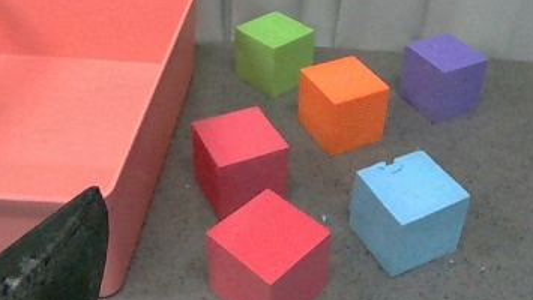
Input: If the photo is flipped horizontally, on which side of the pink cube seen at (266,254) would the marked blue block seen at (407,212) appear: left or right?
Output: Left.
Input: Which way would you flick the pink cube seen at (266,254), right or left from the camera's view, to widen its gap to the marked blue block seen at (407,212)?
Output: Left.
